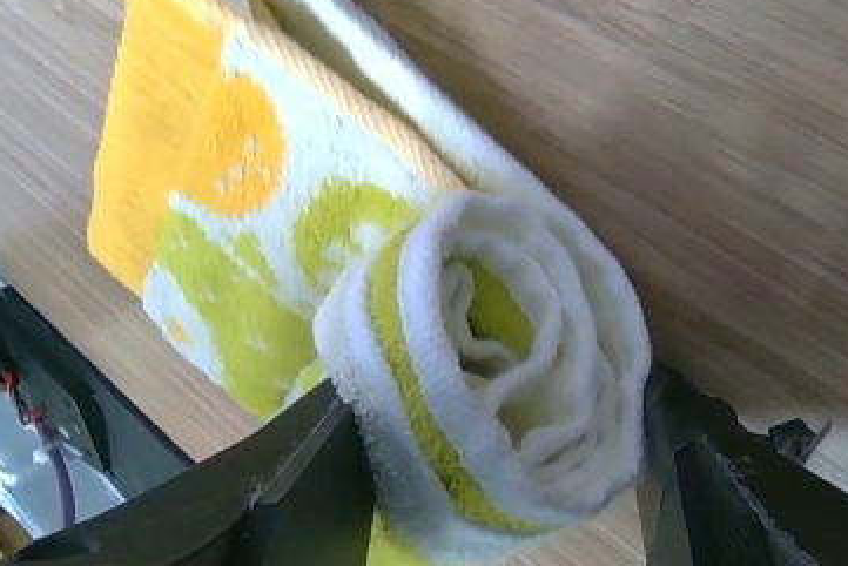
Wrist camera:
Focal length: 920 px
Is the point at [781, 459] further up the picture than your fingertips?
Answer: No.
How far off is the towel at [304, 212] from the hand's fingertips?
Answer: About 44mm from the towel.
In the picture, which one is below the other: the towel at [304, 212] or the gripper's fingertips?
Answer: In the picture, the gripper's fingertips are below the towel at [304, 212].
